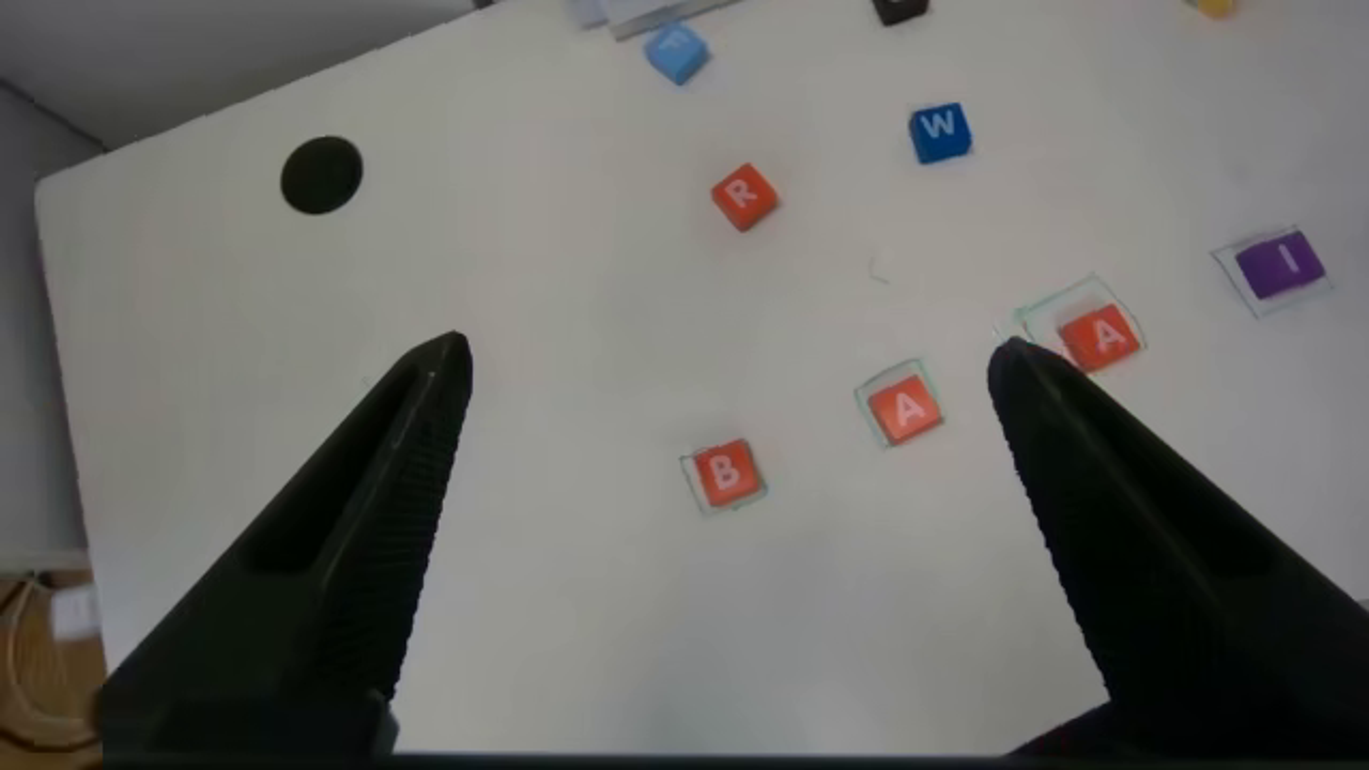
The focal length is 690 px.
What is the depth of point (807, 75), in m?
0.46
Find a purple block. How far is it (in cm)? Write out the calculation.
Pixel: (1280, 266)
Edges: (1272, 241), (1289, 289)
Apparent size = √((1289 - 1272)² + (289 - 241)²) = 51 px
Physical size ≈ 3.0 cm
Distance = focal length · physical size / apparent size = 690 · 3.0 / 51 = 40.6 cm
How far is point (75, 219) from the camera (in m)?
0.48
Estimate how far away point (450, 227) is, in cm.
45.1
